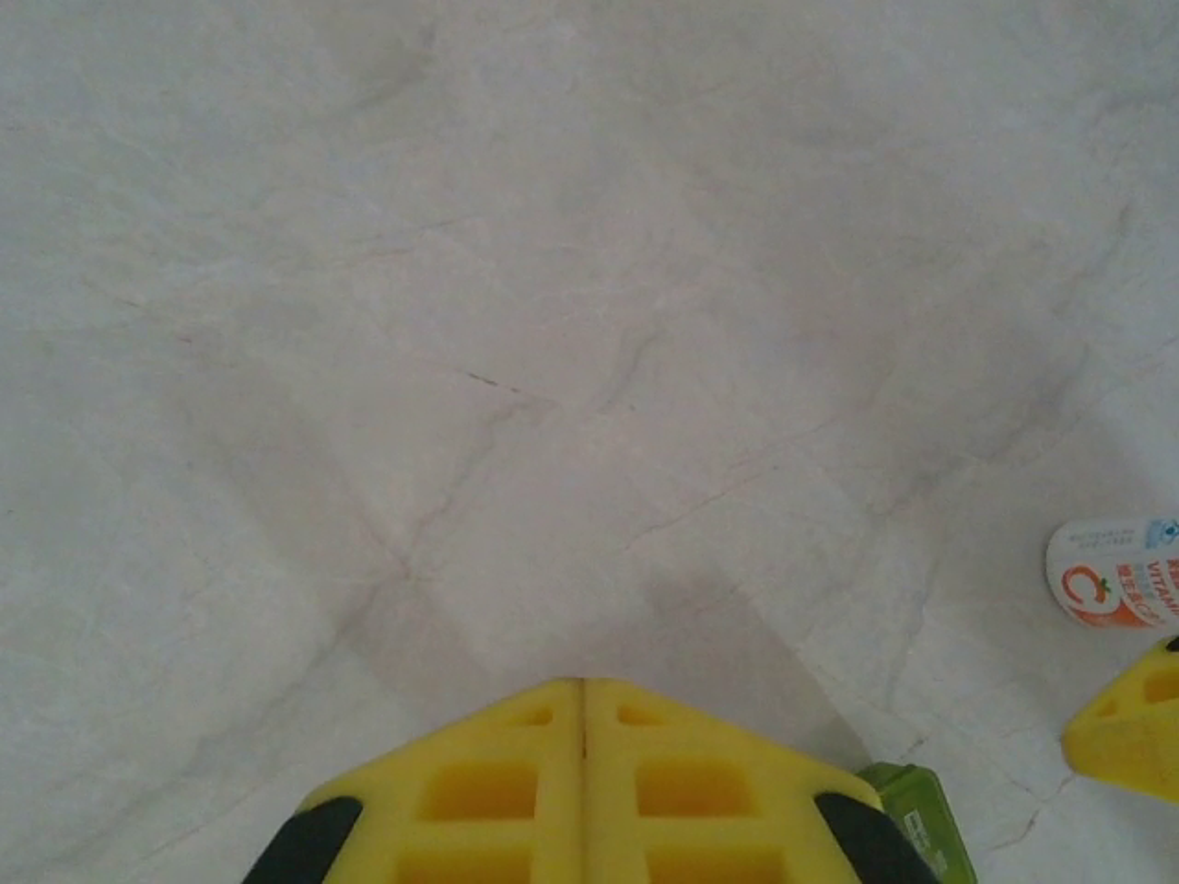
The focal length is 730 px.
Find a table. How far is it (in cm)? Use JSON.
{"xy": [553, 277], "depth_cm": 26.0}
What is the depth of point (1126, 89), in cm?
38.9
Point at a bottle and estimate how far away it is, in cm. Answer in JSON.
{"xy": [1115, 569], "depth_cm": 26.8}
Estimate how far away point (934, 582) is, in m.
0.275
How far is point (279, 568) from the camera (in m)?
0.211
